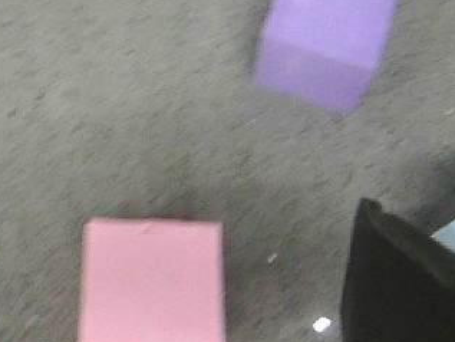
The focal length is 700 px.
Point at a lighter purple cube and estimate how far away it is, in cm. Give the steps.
Pixel: (333, 7)
Edges: (270, 11), (383, 48)
Apparent size = sqrt((383 - 270)^2 + (48 - 11)^2) = 119 px
True size ≈ 6.0 cm
Distance = focal length * true size / apparent size = 700 * 6.0 / 119 = 35.3 cm
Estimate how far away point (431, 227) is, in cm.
38.1
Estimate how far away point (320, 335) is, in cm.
36.0
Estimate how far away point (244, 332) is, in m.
0.361
